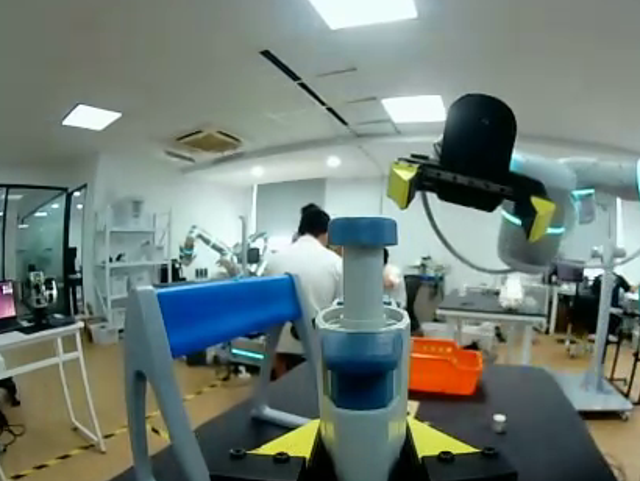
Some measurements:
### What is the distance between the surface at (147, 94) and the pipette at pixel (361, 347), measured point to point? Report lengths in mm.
Roughly 3477 millimeters

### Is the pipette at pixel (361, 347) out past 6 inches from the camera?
No

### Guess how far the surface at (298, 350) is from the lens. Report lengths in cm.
Roughly 175 centimeters

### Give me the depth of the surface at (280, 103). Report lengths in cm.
Roughly 328 centimeters

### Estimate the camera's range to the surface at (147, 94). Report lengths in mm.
Roughly 2708 millimeters

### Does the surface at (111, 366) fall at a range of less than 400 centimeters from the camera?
Yes

